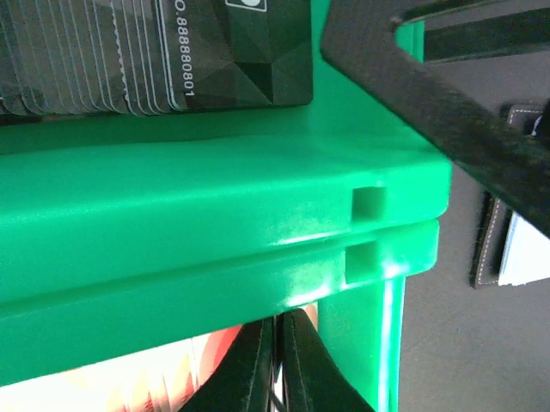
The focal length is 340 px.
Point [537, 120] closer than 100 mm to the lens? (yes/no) No.
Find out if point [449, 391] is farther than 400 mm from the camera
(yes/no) No.
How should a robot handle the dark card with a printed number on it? Grip it gently by its edges, without bending it
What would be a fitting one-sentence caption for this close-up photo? A robot gripper's dark fingers hover close to a glossy green plastic holder with cards inside.
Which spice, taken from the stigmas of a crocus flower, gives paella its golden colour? Saffron
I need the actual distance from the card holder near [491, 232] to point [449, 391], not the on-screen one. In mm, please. 112 mm.
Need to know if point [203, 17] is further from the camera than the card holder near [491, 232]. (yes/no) No.
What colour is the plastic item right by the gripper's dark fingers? Bright green
